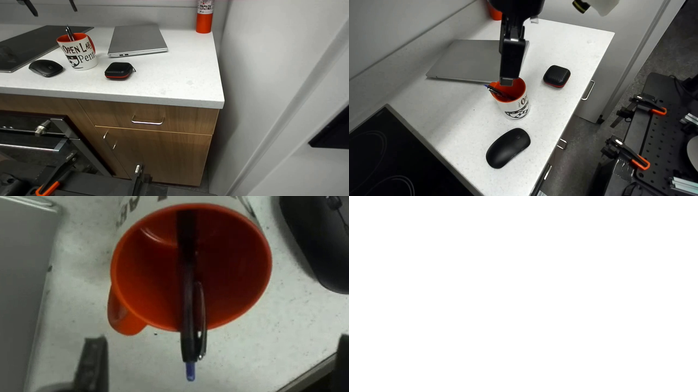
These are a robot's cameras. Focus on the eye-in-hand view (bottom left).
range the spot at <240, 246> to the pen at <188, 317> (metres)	0.053
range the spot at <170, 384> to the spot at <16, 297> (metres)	0.177
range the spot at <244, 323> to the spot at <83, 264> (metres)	0.146
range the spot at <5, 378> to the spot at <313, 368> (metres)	0.290
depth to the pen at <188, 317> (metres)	0.244
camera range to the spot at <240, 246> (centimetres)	25.8
